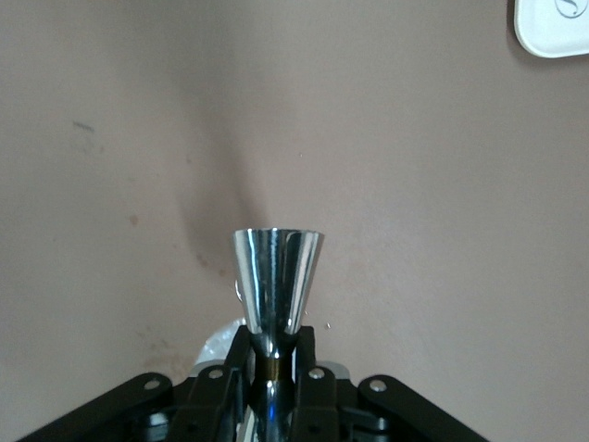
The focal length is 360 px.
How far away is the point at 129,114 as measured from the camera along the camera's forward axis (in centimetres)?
32.5

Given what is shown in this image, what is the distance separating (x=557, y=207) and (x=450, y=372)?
0.205m

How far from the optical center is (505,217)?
13.58 inches

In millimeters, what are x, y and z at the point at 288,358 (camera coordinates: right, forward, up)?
(-2, 135, -52)

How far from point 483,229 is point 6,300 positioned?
1.633 feet

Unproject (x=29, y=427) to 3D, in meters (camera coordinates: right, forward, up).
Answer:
(-0.315, 0.424, -0.245)

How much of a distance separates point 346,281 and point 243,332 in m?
0.228

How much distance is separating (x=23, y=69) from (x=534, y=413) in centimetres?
63.4

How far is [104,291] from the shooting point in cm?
37.4

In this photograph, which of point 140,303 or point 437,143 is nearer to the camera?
point 437,143

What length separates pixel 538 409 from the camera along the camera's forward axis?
406 mm

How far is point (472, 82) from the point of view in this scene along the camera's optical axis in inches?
12.30

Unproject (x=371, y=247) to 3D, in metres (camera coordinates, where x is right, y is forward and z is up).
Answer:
(0.077, 0.356, -0.027)

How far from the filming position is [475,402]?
40.5cm

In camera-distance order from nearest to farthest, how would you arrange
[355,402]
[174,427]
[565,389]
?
[174,427], [355,402], [565,389]

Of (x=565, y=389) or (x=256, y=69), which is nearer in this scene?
(x=256, y=69)

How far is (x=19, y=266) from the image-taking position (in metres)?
0.367

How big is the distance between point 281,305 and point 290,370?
0.026 metres

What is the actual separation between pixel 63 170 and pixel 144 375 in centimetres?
30.0

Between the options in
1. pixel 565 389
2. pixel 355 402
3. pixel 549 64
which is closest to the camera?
pixel 355 402

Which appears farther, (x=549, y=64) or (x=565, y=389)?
(x=565, y=389)

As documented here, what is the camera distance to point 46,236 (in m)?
0.358

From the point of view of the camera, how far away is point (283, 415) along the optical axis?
127 mm
